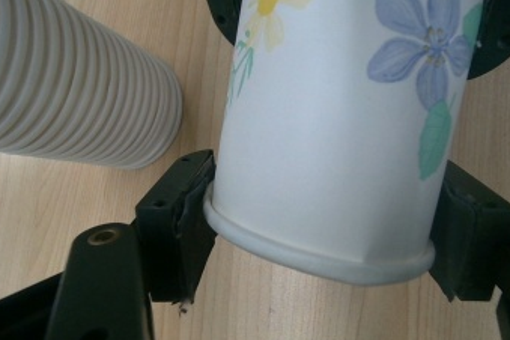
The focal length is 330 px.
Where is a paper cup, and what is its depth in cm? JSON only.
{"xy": [349, 74], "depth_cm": 5.6}
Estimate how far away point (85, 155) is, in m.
0.16
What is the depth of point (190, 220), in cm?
7.8
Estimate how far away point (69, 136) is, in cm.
14.1
